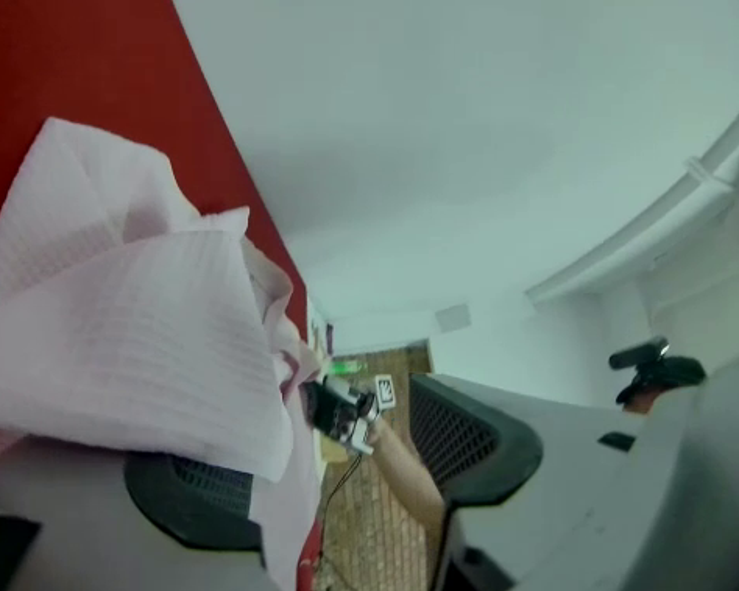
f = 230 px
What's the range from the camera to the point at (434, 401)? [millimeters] 78 mm
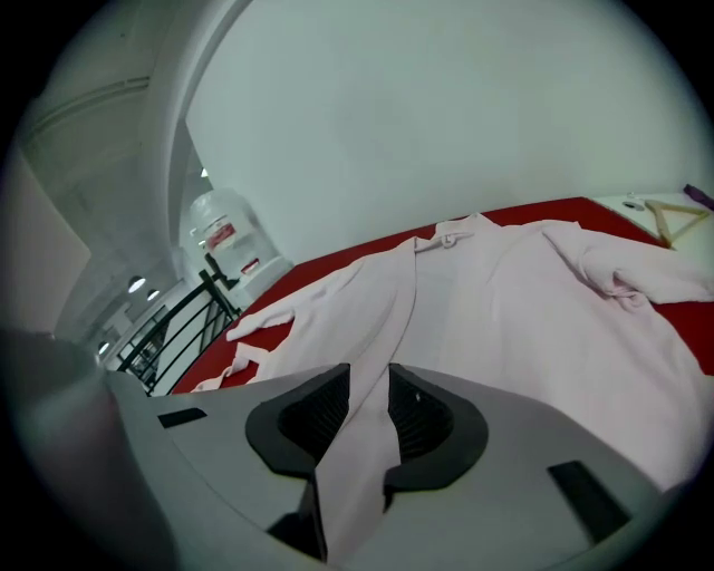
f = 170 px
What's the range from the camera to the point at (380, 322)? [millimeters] 213 mm
